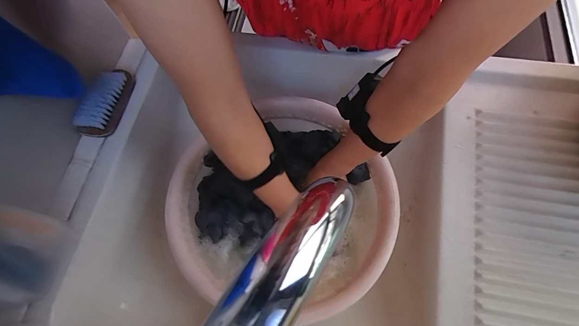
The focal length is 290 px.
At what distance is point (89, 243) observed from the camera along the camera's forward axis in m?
0.425

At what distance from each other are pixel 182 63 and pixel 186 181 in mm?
288

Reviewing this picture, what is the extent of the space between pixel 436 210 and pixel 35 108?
0.647 metres

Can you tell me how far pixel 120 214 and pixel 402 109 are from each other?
0.458 meters

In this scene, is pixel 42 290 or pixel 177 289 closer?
pixel 42 290

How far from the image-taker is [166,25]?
23.1 cm

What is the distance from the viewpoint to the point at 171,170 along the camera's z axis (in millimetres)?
588

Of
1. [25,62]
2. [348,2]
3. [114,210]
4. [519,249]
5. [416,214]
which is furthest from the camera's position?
[416,214]

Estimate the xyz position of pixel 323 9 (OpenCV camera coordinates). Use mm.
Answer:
(29, -132, 248)

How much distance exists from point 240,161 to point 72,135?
31.1 centimetres

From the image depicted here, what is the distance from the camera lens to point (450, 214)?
422mm

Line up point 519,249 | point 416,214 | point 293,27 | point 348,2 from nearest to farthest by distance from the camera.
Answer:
point 348,2 → point 293,27 → point 519,249 → point 416,214

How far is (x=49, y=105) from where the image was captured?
1.406 feet

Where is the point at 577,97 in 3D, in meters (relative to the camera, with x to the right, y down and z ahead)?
(0.436, -0.099, 0.435)

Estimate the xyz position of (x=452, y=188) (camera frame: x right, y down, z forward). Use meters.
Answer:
(0.243, 0.038, 0.431)

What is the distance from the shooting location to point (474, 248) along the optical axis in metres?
0.405

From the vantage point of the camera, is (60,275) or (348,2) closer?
(348,2)

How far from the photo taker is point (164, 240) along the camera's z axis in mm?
568

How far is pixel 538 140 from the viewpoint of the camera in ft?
1.458

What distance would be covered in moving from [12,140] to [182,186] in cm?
23.1

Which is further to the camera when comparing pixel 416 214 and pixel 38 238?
pixel 416 214

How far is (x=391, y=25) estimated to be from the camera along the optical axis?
25.6 centimetres

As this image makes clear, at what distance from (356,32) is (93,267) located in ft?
1.580
